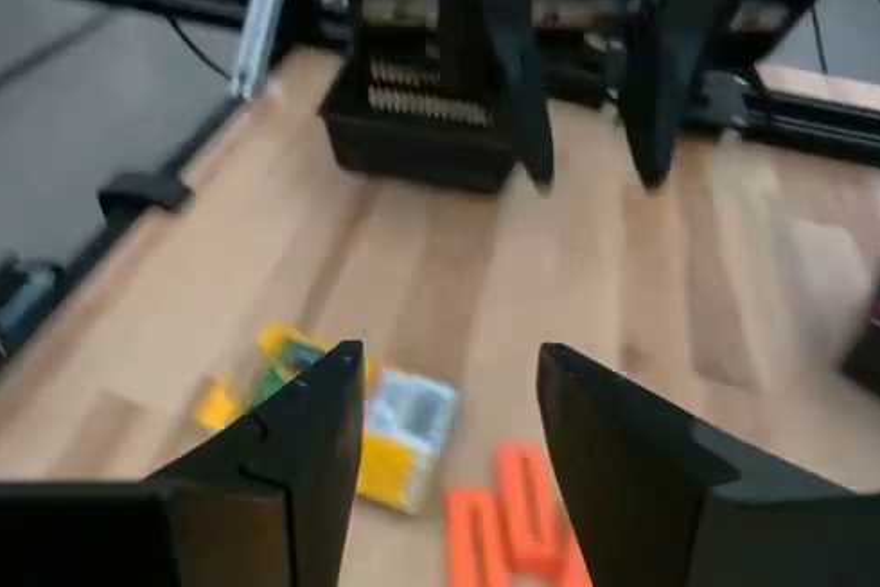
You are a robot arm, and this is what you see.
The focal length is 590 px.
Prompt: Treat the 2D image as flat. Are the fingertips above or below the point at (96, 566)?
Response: above

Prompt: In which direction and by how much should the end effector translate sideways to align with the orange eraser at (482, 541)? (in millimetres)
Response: right by 26

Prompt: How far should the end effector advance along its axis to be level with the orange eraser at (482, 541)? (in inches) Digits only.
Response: 4.0

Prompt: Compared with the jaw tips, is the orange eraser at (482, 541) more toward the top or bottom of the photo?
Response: bottom

